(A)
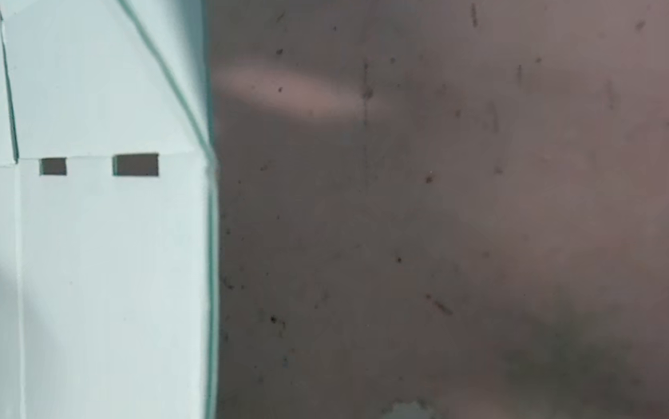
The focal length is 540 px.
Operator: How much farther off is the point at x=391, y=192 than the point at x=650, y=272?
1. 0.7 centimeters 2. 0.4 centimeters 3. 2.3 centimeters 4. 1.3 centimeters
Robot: 3
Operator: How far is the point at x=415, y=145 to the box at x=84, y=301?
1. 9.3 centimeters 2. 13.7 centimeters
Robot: 1
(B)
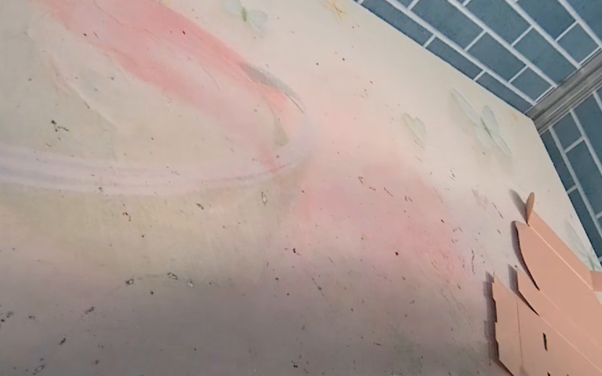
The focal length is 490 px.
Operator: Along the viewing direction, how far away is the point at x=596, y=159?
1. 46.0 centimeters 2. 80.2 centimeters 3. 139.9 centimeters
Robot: 2
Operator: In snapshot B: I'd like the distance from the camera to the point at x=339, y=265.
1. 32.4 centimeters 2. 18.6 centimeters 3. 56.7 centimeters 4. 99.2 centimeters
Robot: 1
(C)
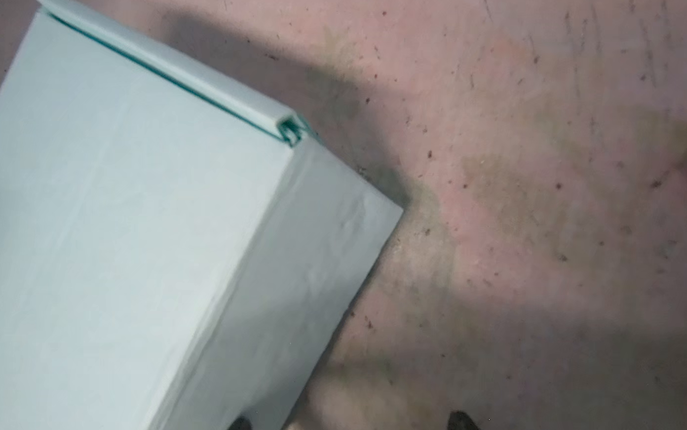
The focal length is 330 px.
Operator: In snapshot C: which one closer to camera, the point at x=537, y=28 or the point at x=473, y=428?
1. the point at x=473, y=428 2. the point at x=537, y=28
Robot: 1
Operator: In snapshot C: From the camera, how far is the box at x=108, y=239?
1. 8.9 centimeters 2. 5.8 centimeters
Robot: 1
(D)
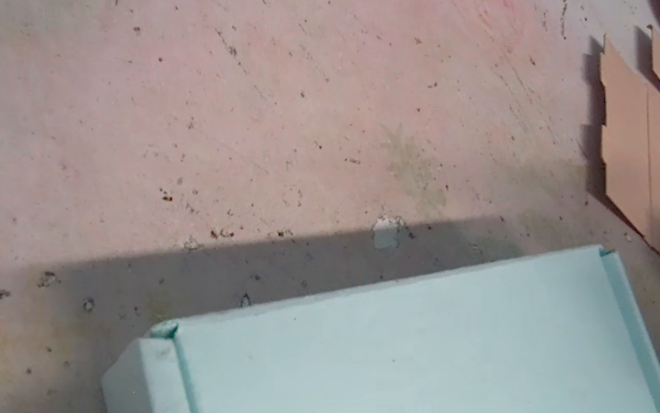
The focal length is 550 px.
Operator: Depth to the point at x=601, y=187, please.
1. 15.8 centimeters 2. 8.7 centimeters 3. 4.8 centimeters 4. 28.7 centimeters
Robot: 4
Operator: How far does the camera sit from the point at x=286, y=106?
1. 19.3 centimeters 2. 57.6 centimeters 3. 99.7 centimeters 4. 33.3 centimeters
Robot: 1
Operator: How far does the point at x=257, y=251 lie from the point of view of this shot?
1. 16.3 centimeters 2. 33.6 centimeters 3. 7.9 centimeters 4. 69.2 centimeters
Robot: 1
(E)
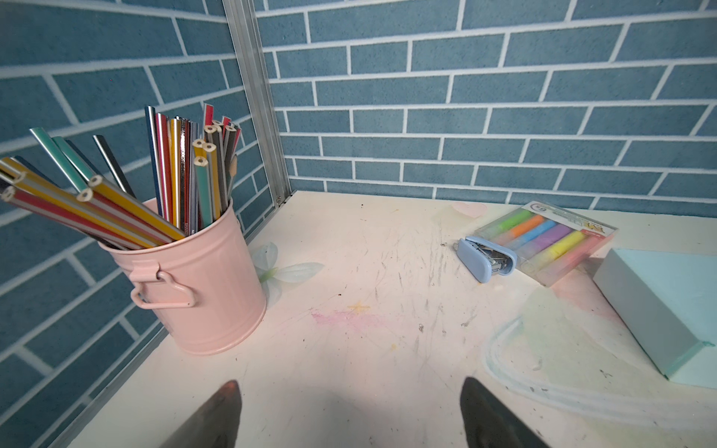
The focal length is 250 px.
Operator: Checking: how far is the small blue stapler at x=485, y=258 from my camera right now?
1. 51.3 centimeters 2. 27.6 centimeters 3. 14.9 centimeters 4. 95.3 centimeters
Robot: 2
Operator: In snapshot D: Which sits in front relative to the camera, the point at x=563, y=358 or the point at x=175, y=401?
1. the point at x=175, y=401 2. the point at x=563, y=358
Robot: 1
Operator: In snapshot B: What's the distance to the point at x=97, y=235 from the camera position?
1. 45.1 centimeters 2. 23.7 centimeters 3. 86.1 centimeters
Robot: 2
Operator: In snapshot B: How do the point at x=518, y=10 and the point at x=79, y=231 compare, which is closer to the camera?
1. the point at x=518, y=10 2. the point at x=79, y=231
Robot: 2
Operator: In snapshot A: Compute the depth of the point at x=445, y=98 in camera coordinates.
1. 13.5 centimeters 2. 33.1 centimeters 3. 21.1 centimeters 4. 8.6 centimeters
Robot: 1
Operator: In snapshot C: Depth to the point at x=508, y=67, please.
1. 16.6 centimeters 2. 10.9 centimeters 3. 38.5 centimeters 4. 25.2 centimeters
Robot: 2
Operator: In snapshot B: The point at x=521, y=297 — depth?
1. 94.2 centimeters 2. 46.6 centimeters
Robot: 2
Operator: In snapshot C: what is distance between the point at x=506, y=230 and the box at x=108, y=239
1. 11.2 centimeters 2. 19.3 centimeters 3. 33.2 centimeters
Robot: 1
